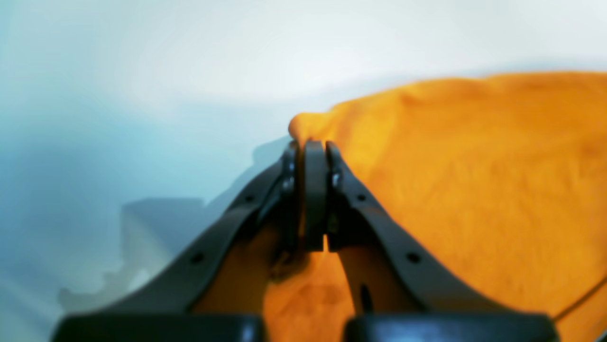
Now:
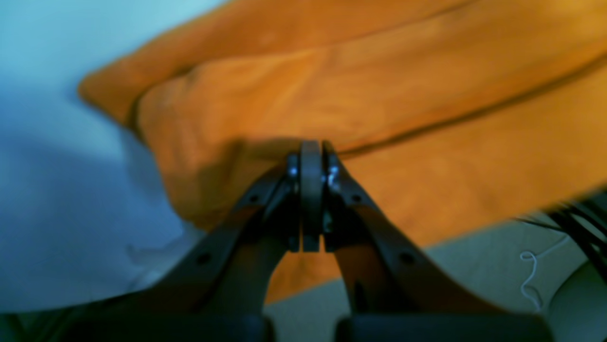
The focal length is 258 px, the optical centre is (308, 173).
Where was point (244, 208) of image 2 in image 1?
on the gripper
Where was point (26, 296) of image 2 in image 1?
out of view
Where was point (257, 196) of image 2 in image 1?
on the gripper
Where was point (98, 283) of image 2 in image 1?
out of view
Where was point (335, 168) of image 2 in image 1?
on the gripper
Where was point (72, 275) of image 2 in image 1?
out of view
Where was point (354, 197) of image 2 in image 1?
on the gripper
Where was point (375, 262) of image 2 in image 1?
on the gripper
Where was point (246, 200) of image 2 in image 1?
on the gripper
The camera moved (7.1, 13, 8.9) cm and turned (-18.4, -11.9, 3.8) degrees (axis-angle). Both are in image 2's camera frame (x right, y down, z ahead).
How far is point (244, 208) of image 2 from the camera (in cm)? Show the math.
Same point in image 1: it moves with the camera, so can't triangulate
Estimated depth ≈ 8.2 cm
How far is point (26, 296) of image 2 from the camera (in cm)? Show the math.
Same point in image 1: out of view, so can't triangulate
Estimated depth ≈ 23.0 cm
